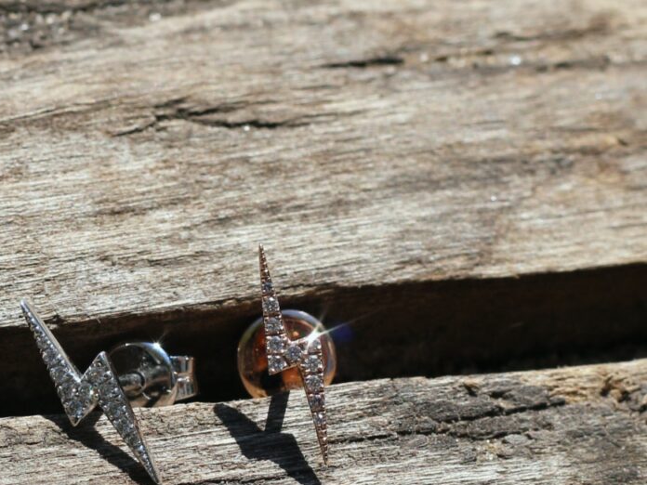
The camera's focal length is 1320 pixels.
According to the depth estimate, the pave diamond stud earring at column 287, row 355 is 0.07 meters from the camera.
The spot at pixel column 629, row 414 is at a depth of 0.08 meters.
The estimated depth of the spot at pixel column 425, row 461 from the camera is 0.07 meters.
